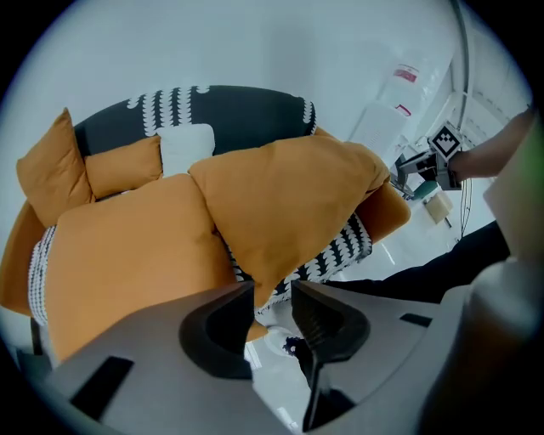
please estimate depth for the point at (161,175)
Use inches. 14.8 inches
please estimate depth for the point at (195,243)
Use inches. 6.7 inches
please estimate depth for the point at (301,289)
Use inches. 3.1 inches
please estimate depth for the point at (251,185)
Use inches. 8.7 inches
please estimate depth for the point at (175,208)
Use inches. 7.7 inches
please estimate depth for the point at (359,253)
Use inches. 15.9 inches
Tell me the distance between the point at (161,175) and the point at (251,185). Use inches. 16.1 inches
